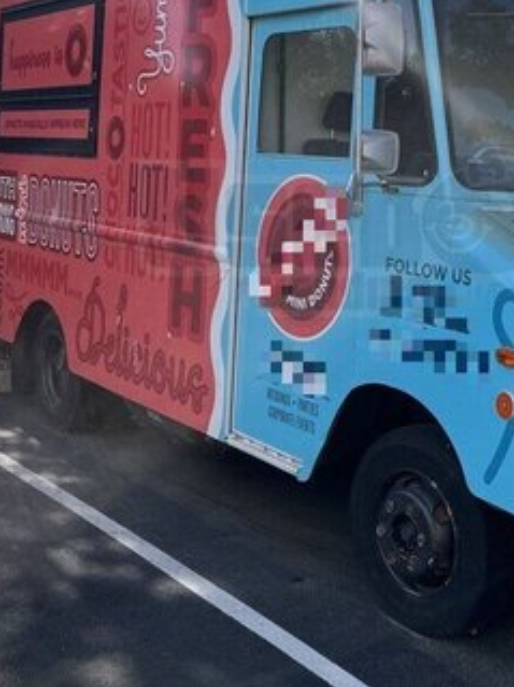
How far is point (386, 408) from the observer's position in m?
4.59

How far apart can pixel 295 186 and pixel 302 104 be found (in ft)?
1.20

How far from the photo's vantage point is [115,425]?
7.40m

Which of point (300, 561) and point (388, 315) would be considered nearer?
point (388, 315)

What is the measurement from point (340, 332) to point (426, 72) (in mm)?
1135

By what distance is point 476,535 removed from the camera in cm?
403

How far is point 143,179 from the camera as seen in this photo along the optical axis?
5898mm

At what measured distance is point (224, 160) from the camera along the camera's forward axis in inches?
203

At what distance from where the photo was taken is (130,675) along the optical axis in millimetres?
4102

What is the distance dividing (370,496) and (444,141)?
1.51 metres

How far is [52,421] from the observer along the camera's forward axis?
7485 mm

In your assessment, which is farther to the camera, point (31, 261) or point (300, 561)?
point (31, 261)

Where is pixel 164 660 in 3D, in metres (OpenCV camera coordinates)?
(-0.34, 1.17, 4.21)

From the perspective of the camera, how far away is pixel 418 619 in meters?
4.35

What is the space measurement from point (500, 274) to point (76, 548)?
8.60 feet

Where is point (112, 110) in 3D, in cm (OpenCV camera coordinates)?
(-83, -134, 620)

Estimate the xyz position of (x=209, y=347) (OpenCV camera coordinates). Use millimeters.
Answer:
(-228, 16, 5350)

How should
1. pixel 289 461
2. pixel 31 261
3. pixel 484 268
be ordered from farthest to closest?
1. pixel 31 261
2. pixel 289 461
3. pixel 484 268

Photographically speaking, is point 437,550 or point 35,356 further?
point 35,356

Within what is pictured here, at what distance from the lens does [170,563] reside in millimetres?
5125

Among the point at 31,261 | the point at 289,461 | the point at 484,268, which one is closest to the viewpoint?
the point at 484,268

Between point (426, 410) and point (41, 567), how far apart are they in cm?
199

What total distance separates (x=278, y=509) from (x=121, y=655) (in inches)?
69.3
